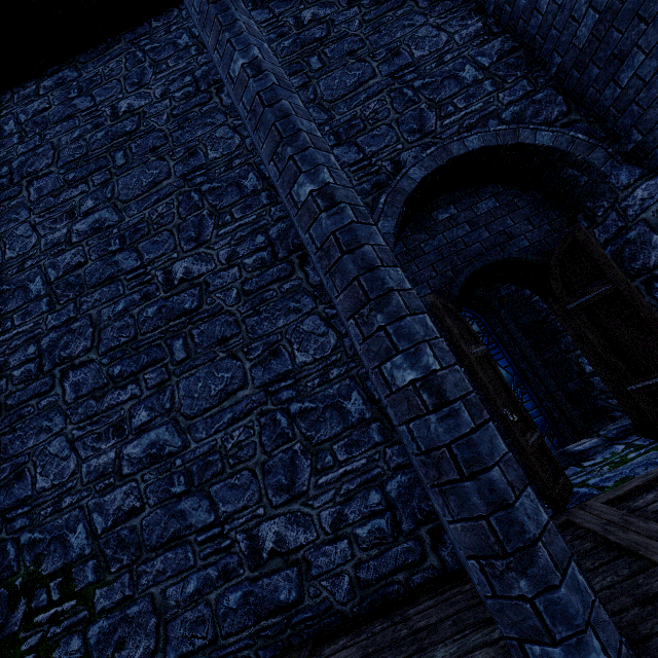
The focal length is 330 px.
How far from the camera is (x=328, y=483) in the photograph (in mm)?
3500

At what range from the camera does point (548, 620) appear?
152 cm

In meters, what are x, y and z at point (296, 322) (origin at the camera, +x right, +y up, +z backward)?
(-0.40, 0.08, -4.06)

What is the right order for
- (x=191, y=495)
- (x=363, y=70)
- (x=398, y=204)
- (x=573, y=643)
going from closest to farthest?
1. (x=573, y=643)
2. (x=191, y=495)
3. (x=398, y=204)
4. (x=363, y=70)

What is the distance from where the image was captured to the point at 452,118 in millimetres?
4570

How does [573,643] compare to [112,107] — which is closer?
[573,643]

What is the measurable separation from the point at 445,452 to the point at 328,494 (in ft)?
6.86

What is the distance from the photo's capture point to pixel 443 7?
518 centimetres

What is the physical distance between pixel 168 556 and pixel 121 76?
298 inches

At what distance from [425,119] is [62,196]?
18.7ft

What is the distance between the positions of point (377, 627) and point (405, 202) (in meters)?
4.51

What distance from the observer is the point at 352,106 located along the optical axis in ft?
16.0

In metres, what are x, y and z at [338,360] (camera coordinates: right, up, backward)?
(0.11, -0.37, -3.85)

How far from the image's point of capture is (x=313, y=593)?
3244 mm

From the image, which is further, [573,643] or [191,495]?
[191,495]

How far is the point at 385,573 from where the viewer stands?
321 cm

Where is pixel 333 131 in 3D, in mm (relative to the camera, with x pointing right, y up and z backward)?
(68, 2893, -4809)

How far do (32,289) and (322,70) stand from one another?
18.1 ft

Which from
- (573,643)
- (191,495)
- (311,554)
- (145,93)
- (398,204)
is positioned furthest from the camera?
(145,93)

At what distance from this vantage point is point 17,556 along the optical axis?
3.77 metres

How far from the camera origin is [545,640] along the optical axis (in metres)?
1.52

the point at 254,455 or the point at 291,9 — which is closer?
the point at 254,455

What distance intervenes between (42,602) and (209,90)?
7237 mm
